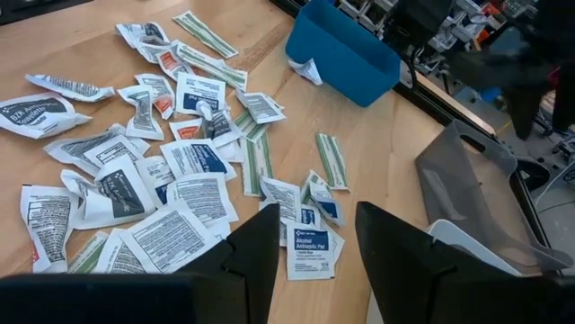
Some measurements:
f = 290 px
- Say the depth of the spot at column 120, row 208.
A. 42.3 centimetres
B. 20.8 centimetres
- B. 20.8 centimetres
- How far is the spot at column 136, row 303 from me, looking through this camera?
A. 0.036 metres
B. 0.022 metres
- A. 0.036 metres
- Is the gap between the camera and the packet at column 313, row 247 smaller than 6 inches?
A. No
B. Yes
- A. No
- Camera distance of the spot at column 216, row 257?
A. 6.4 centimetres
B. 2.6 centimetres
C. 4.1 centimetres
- A. 6.4 centimetres
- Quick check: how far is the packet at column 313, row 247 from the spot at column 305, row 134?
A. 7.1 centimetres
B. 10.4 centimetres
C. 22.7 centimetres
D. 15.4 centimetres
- D. 15.4 centimetres
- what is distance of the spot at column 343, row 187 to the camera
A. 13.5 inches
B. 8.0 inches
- A. 13.5 inches
